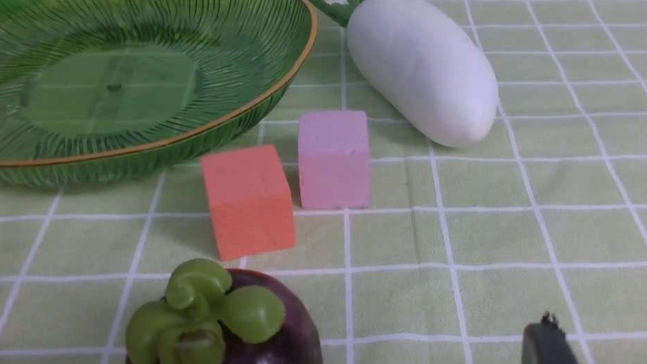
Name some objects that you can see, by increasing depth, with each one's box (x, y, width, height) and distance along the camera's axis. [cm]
1. red cube: [201, 145, 95, 116], 27.2 cm
2. pink cube: [298, 111, 73, 98], 29.3 cm

